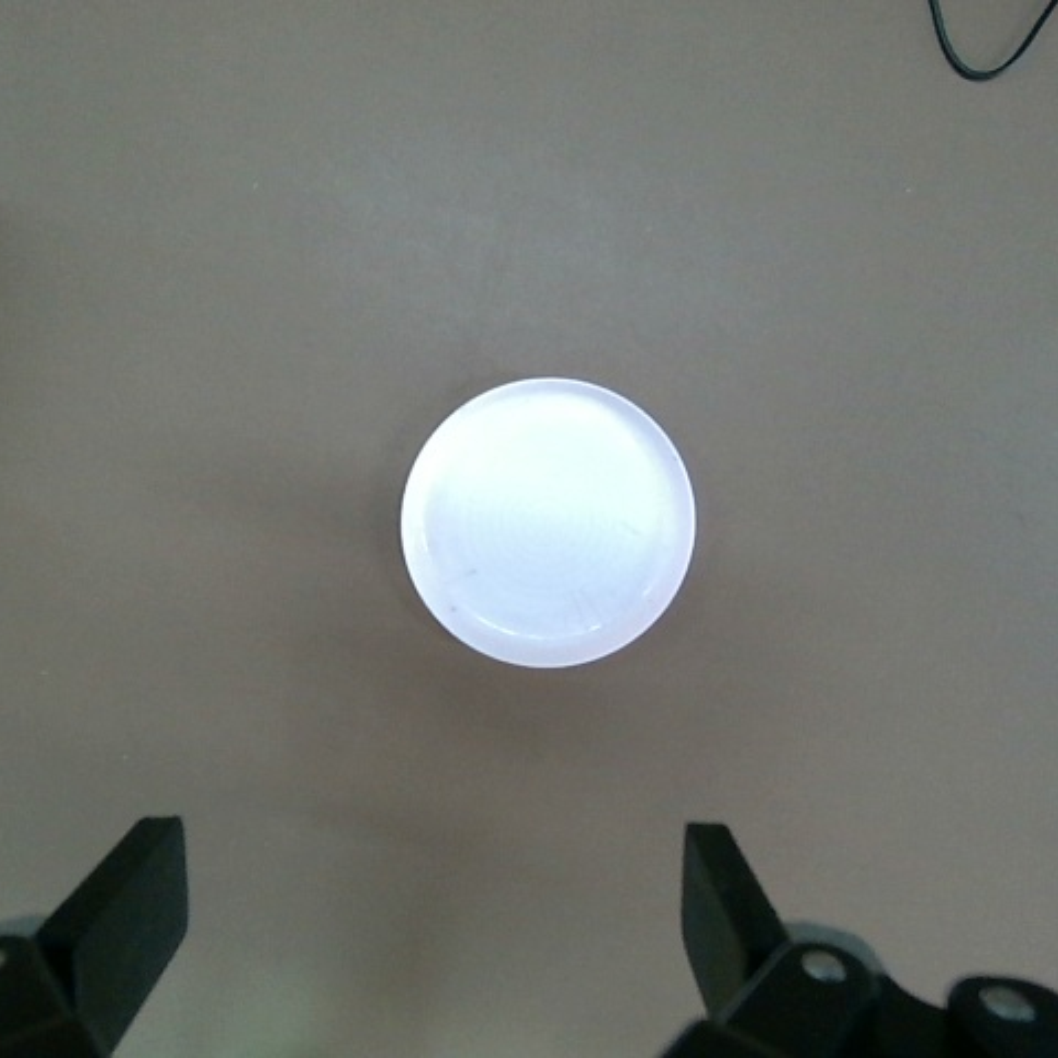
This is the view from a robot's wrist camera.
Before the grasp: does the white round plate at x=549, y=501 fit within a 10 cm grip aperture? No.
I want to know how far the white round plate at x=549, y=501 is from the camera. I'd estimate 54.7 cm.
